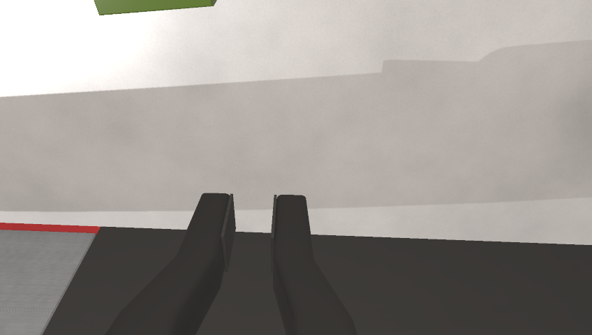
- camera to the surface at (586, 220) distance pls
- ~26.4 cm
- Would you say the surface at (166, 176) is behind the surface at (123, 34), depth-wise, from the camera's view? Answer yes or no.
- yes
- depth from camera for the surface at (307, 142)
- ~22.5 cm
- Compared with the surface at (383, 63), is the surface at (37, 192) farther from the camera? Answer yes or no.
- yes
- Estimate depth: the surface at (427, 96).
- ~20.8 cm
